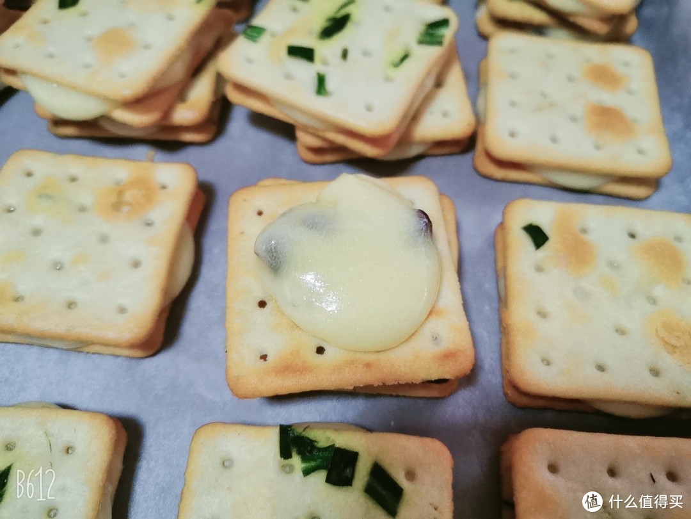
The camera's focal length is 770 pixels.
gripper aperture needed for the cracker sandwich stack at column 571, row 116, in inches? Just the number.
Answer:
1.9
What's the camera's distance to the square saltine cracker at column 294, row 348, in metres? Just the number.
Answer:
0.155
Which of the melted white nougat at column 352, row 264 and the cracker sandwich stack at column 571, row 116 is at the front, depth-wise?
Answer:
melted white nougat
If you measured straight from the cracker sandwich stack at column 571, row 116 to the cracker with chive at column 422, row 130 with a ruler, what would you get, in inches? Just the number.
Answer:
1.4
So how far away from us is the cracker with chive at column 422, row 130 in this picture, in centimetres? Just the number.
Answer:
18.5
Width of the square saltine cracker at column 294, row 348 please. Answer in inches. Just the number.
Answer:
2.0
